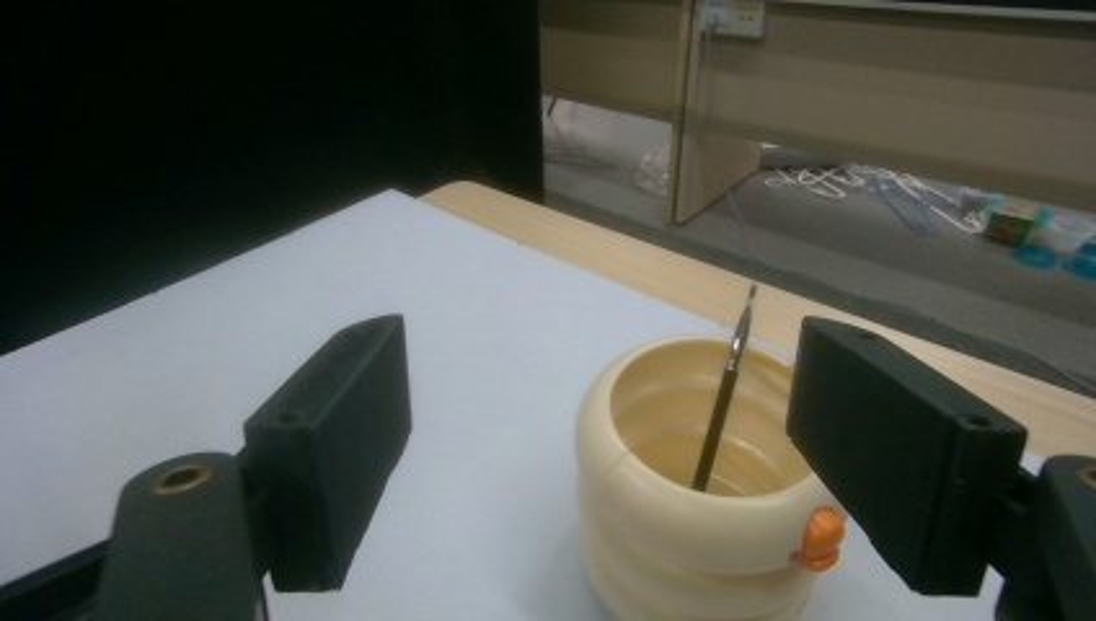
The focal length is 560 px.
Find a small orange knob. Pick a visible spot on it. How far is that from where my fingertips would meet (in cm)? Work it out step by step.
Where the fingertips would meet: at (592, 342), depth ≈ 11.2 cm
Small orange knob: at (818, 536), depth ≈ 17.6 cm
Ahead = object depth - fingertip depth = 17.6 - 11.2 = 6.4 cm
Right of the fingertips ≈ 7.7 cm
Down from the fingertips ≈ 6.5 cm
Total distance = √(ahead² + right² + down²) = √(6.4² + 7.7² + 6.5²) = 11.9 cm
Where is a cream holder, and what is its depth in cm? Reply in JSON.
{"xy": [686, 518], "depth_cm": 17.9}
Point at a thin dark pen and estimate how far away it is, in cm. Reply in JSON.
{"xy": [725, 394], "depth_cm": 21.4}
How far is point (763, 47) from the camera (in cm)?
134.8
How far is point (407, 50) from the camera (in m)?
1.28
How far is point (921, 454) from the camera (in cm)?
7.1
